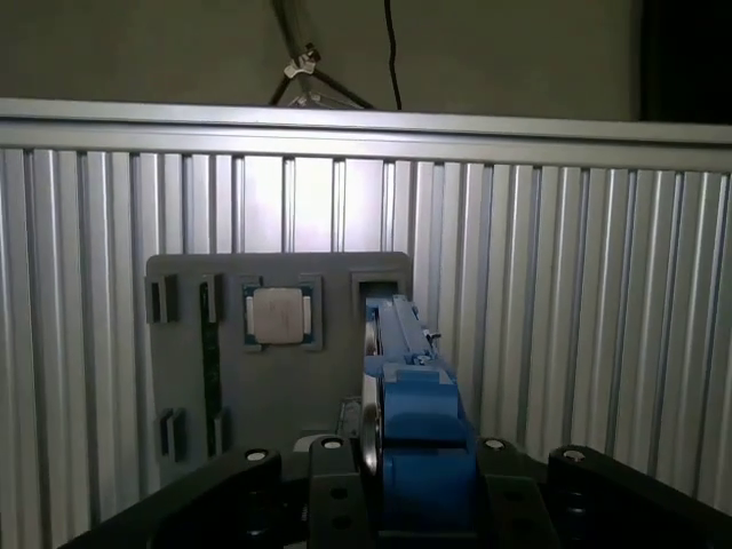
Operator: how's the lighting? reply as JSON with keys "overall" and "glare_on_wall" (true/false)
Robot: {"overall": "dim", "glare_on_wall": true}
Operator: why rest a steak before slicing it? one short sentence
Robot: Resting helps the meat hold on to its juices when it's cut.
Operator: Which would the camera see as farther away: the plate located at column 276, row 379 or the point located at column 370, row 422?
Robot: plate
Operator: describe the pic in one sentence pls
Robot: A black gripper and a blue part are in front of a grey panel with slots holding a square chip and a thin green board, with a ribbed metal wall behind.
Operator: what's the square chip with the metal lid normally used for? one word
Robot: Computing
